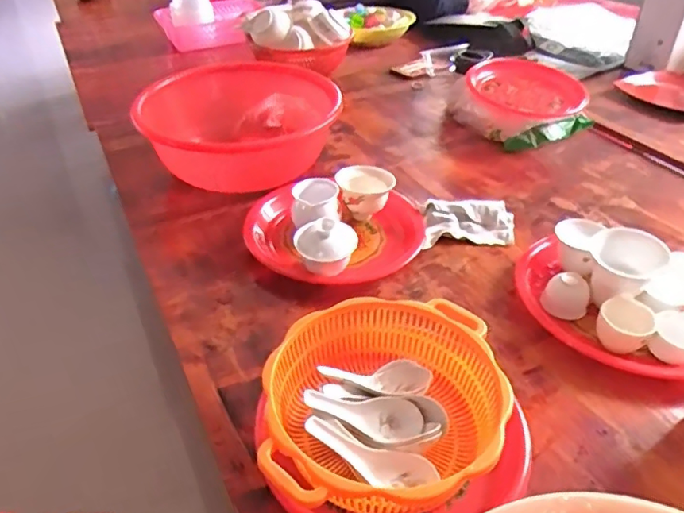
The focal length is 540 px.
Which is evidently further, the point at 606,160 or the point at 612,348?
the point at 606,160

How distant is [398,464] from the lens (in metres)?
0.493

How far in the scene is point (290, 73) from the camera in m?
1.078

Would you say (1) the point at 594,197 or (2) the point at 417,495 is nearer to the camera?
(2) the point at 417,495

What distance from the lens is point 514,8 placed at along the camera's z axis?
1.651 m

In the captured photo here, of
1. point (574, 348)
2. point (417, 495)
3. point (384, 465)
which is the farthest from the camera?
point (574, 348)

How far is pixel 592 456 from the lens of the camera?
53.5 centimetres

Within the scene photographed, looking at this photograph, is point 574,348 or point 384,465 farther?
point 574,348

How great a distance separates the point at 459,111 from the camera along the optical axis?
1124 mm

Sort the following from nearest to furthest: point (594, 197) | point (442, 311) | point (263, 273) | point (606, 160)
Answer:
1. point (442, 311)
2. point (263, 273)
3. point (594, 197)
4. point (606, 160)

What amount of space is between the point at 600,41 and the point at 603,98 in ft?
1.739

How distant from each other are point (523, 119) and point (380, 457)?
76.0cm

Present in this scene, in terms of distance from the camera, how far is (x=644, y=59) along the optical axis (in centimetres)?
131.7

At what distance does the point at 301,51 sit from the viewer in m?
1.206

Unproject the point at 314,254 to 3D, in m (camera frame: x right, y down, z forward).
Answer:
(-0.037, -0.003, 0.712)

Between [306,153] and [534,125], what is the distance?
44.7 centimetres

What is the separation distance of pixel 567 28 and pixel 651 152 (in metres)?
0.693

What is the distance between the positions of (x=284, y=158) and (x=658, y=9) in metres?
0.988

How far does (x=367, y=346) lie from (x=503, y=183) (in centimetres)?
47.2

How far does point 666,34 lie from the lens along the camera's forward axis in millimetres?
1254

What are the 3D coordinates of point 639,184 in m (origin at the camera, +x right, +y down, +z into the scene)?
(0.514, -0.124, 0.957)

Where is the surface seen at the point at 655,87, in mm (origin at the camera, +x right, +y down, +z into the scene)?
(723, -390, 1279)

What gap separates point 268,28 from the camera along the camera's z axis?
1237 millimetres
